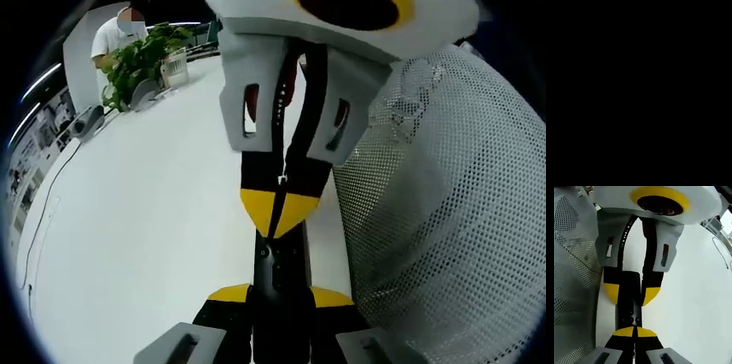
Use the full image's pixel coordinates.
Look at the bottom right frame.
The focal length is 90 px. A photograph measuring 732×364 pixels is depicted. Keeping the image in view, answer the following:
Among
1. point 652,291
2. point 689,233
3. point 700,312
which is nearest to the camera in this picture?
point 652,291

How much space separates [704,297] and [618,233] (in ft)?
0.810

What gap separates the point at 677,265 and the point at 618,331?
198mm

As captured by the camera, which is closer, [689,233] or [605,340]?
[605,340]

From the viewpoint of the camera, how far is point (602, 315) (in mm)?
122

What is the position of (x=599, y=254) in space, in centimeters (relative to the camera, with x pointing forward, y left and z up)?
(8.6, 4.7, 2.4)

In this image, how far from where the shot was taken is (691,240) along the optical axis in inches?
12.25

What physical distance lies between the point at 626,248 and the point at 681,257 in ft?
0.516

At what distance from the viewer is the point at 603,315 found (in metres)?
0.122

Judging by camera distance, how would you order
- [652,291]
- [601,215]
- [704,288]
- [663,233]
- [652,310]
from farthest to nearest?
1. [704,288]
2. [652,310]
3. [652,291]
4. [663,233]
5. [601,215]

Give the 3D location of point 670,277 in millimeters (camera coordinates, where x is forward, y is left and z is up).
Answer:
(189, -62, -4)

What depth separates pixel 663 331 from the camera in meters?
0.131

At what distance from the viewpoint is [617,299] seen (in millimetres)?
123

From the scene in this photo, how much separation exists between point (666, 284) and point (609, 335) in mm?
147

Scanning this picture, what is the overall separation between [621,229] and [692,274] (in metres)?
0.213

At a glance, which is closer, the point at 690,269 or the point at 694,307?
the point at 694,307

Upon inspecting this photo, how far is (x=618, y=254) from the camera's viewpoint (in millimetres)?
92

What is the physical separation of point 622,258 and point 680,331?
172mm

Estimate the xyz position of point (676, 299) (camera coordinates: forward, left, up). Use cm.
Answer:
(16.8, -7.0, -4.8)

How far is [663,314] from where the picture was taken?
5.77 inches

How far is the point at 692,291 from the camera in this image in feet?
0.616

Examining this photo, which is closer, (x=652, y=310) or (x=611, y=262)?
(x=611, y=262)

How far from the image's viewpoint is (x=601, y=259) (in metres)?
0.089
